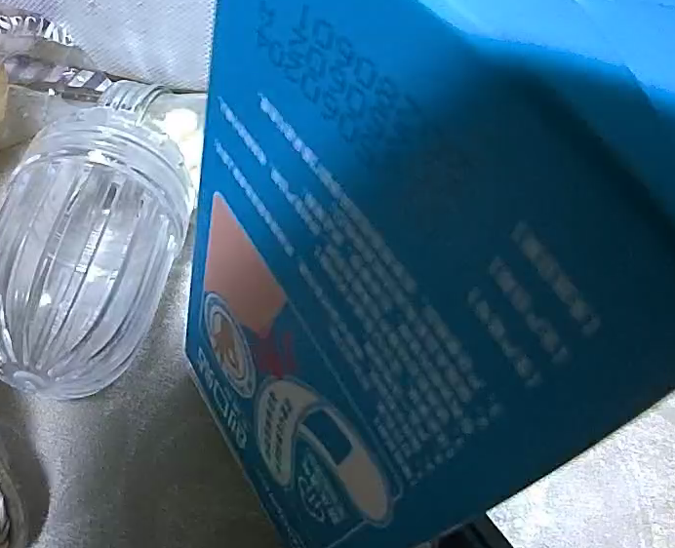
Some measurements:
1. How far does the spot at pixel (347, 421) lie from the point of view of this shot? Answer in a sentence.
Measured from the camera, the spot at pixel (347, 421) is 7.1 cm away.
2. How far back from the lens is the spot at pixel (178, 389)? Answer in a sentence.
The range from the camera to the spot at pixel (178, 389) is 12.7 cm.
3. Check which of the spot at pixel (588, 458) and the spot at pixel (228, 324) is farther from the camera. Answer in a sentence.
Between the spot at pixel (588, 458) and the spot at pixel (228, 324), the greater distance from the camera belongs to the spot at pixel (588, 458).
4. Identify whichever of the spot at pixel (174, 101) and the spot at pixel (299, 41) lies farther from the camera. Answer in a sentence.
Of the spot at pixel (174, 101) and the spot at pixel (299, 41), the more remote from the camera is the spot at pixel (174, 101).
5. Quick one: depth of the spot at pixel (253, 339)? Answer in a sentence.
The spot at pixel (253, 339) has a depth from the camera of 8.6 cm.
